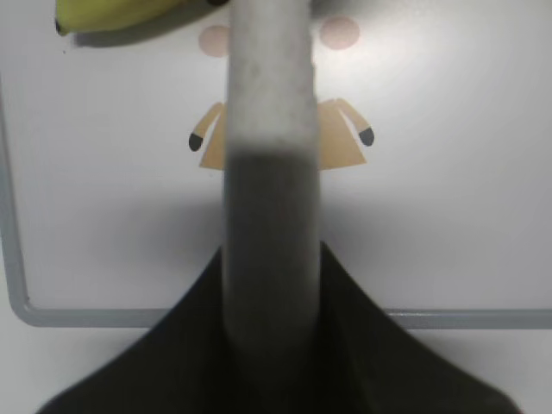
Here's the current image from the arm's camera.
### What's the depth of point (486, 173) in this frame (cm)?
about 14.7cm

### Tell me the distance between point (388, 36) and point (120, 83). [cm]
about 9.6cm

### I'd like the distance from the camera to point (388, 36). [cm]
about 14.2cm

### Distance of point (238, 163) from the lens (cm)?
about 6.9cm

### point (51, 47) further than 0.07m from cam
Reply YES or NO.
YES

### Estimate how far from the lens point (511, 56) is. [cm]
about 13.9cm

